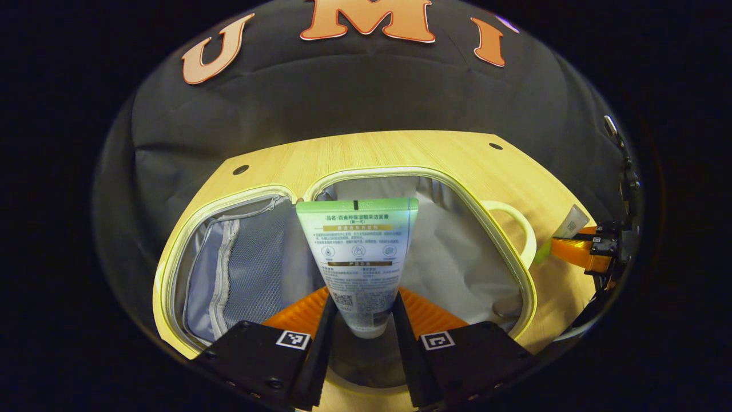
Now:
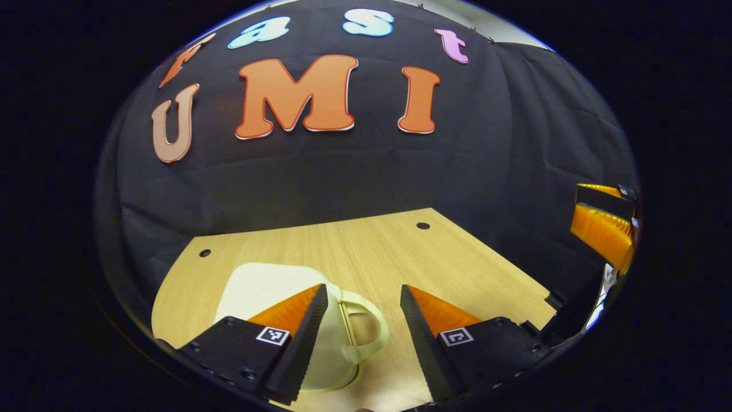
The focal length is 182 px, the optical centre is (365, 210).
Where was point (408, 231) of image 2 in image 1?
[484, 148]
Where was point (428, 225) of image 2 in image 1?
[500, 147]
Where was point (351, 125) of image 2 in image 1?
[432, 40]
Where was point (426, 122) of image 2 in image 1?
[497, 57]
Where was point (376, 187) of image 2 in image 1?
[450, 103]
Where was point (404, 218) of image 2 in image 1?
[476, 137]
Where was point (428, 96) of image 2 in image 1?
[497, 39]
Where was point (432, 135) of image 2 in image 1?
[503, 69]
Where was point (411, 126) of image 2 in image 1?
[485, 56]
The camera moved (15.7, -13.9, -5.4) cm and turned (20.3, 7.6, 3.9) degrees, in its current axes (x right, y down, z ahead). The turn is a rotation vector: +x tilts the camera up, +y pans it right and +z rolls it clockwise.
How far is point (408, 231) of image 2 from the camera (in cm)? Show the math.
In image 1: (484, 148)
Lens distortion: too large to triangulate
Depth ≈ 63.9 cm
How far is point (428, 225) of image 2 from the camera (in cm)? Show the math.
In image 1: (500, 147)
Lens distortion: too large to triangulate
Depth ≈ 67.1 cm
